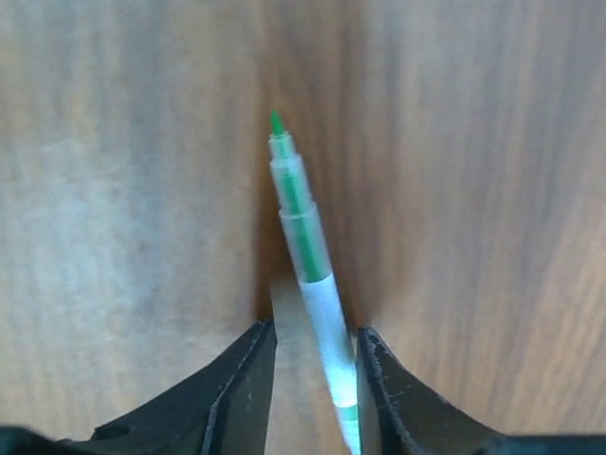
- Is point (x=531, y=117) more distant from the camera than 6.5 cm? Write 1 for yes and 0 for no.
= 1
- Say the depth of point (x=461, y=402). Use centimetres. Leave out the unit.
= 16.7
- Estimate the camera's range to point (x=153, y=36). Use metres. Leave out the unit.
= 0.117
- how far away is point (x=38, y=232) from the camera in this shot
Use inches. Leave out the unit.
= 5.3
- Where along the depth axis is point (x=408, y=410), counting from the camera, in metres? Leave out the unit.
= 0.082
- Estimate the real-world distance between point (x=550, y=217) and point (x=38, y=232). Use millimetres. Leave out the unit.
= 144
